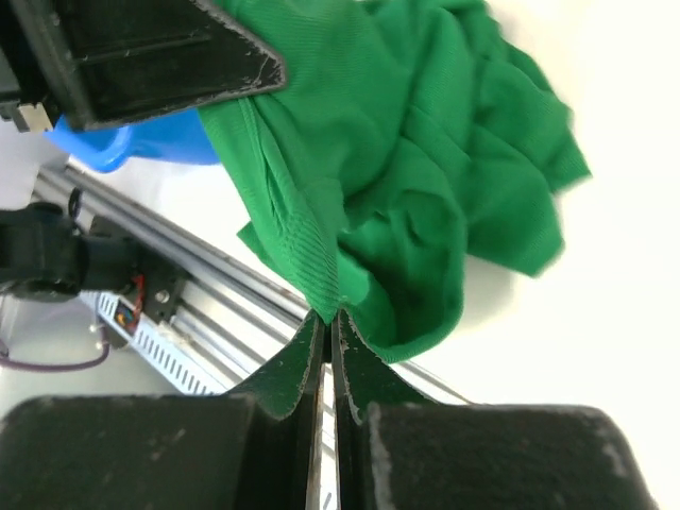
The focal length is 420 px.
which one is more distant pixel (x=370, y=37) or pixel (x=9, y=400)

pixel (x=9, y=400)

please estimate depth for pixel (x=589, y=163)
In inches, please.

10.0

Is pixel (x=310, y=250) further away from the camera than pixel (x=392, y=179)? Return a boolean.

False

How far away from the viewer does pixel (x=400, y=156) sit (inches)?

9.7

Distance between pixel (x=370, y=37) and pixel (x=638, y=385) please
In inches, please.

9.5

